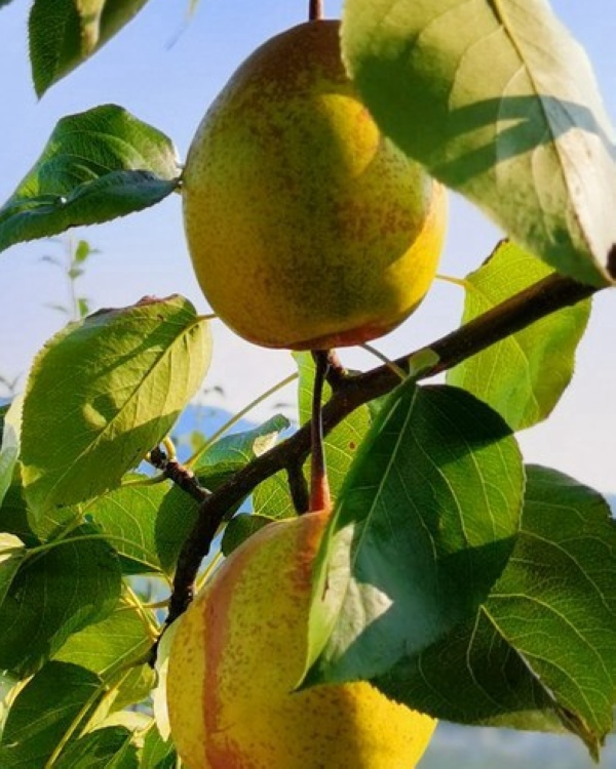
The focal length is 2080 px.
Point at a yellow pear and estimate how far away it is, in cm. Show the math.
Location: (305, 202)
Opposite edges: (268, 42), (342, 343)
Span in the image = √((342 − 268)² + (343 − 42)²) = 310 px
True span ≈ 7.5 cm
Depth = focal length × true span ÷ span in the image = 2080 × 7.5 ÷ 310 = 50.3 cm
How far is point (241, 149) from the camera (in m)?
0.504
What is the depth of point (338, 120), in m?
0.497
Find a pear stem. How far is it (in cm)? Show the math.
Location: (318, 436)
Opposite edges: (318, 350), (318, 508)
Span in the image = 508 − 350 = 158 px
True span ≈ 4.2 cm
Depth = focal length × true span ÷ span in the image = 2080 × 4.2 ÷ 158 = 55.3 cm
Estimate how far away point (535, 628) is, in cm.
54.5
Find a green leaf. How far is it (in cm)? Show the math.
Location: (414, 532)
Opposite edges: (342, 680), (477, 401)
Span in the image = √((477 − 342)² + (680 − 401)²) = 310 px
True span ≈ 7.4 cm
Depth = focal length × true span ÷ span in the image = 2080 × 7.4 ÷ 310 = 49.7 cm
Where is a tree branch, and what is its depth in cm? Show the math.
Location: (363, 394)
Opposite edges: (166, 621), (564, 277)
Span in the image = √((564 − 166)² + (621 − 277)²) = 526 px
True span ≈ 14.4 cm
Depth = focal length × true span ÷ span in the image = 2080 × 14.4 ÷ 526 = 56.9 cm
